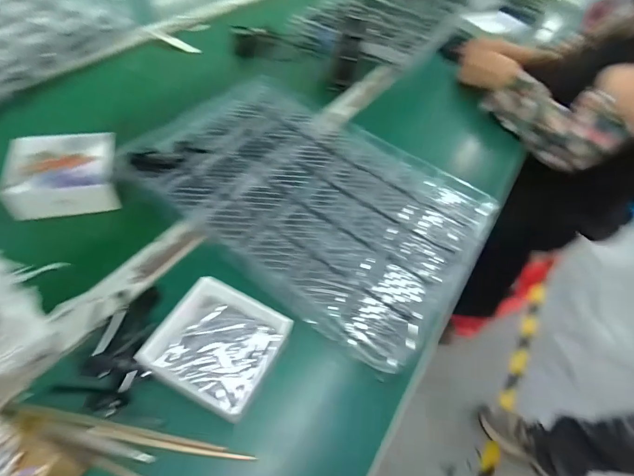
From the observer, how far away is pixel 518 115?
2.245 feet

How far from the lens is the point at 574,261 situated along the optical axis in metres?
1.400

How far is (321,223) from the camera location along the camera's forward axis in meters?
0.458

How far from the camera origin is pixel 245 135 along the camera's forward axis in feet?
1.758

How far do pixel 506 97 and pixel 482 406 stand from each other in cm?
88.4

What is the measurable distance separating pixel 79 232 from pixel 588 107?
34.12 inches

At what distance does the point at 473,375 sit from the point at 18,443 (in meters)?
1.122

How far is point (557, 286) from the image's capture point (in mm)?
1446

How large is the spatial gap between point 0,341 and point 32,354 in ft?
0.128

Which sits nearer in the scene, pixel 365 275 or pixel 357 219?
pixel 365 275

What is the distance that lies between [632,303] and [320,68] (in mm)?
1517

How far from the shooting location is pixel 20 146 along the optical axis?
437mm

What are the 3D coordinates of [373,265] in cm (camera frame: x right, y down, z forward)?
(6.7, 3.3, 42.7)

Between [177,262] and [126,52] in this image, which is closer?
[177,262]

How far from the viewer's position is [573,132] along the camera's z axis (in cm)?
63.2

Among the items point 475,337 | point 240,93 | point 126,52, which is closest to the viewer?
point 240,93

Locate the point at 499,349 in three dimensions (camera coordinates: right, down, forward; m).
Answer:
(0.579, 0.355, 1.128)

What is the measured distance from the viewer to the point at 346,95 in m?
0.694

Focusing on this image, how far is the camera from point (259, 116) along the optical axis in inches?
22.33

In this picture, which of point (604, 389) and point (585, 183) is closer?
point (585, 183)

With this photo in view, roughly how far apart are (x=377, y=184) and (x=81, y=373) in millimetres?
412

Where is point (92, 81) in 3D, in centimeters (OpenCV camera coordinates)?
(-39.2, -27.3, 61.9)

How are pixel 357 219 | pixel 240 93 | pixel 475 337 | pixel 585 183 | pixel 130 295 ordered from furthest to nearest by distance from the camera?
pixel 475 337 > pixel 585 183 > pixel 240 93 > pixel 357 219 > pixel 130 295
